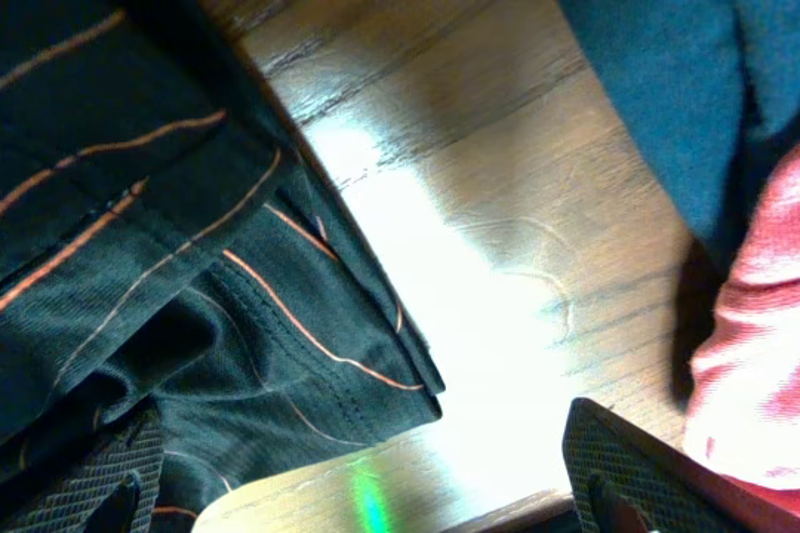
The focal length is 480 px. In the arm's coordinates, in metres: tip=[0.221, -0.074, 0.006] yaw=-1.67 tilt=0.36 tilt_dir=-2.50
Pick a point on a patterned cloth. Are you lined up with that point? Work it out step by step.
Patterned cloth: at (137, 274)
Going straight down, the gripper lands at: (339, 373)
Offset right in the image ≈ -0.032 m
Offset up in the image ≈ 0.039 m
Image right, in the arm's axes = (cos(yaw), sin(yaw)) = (cos(-1.67), sin(-1.67)) = (-0.099, -0.995)
Image up, in the arm's axes = (-sin(yaw), cos(yaw)) = (0.995, -0.099)
Move = offset right * image right + offset up * image up = -0.032 * (-0.099, -0.995) + 0.039 * (0.995, -0.099) = (0.042, 0.028) m
Target = tip + move = (0.221, -0.074) + (0.042, 0.028) = (0.263, -0.046) m
Distance to move = sqrt(0.042^2 + 0.028^2) = 0.050 m
Lined up (within 0.02 m)? 0.050 >= 0.02, so no
